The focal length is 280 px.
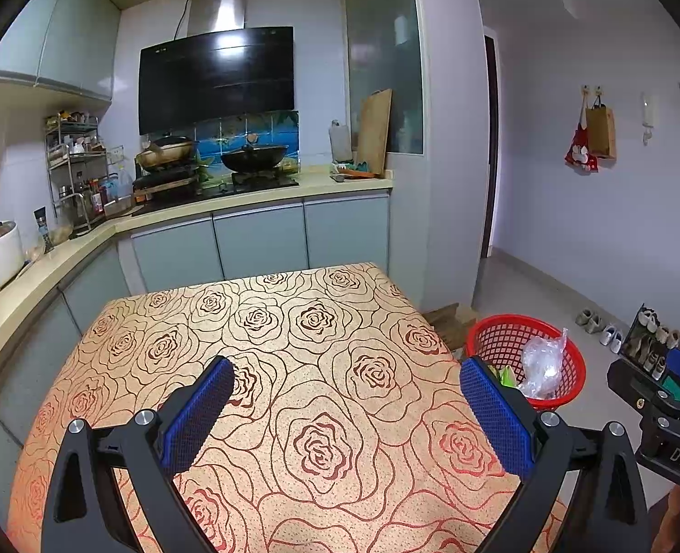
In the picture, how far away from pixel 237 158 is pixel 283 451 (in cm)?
112.9

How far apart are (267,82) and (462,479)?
5.309 feet

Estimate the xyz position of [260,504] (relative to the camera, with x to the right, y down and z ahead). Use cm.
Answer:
(-7.2, 20.0, 17.9)

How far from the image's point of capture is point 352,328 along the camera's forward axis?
1.359 feet

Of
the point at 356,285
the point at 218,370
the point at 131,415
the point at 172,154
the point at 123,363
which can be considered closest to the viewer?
the point at 218,370

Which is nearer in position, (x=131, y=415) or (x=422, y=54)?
(x=131, y=415)

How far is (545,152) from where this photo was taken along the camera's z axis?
1.514 meters

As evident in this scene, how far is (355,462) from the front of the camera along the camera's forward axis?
0.223 m

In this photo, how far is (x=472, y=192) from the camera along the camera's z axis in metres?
0.980

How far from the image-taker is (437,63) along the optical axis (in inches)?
28.46

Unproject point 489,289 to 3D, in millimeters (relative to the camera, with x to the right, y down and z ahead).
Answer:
(1058, 88, 1791)

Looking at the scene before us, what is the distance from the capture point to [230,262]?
3.501 ft

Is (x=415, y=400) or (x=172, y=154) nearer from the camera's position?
(x=415, y=400)

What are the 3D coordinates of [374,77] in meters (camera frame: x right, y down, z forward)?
(0.162, -0.953, 1.094)

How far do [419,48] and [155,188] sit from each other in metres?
1.144

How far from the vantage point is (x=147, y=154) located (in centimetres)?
91.6

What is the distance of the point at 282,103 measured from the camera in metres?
1.252

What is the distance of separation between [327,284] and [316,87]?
1.354 meters

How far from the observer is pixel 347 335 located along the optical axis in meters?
0.400

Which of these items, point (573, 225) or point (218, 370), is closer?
point (218, 370)

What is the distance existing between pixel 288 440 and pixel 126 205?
55.20 inches

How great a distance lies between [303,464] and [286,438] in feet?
0.117

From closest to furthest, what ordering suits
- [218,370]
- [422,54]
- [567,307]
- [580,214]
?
[218,370]
[422,54]
[580,214]
[567,307]
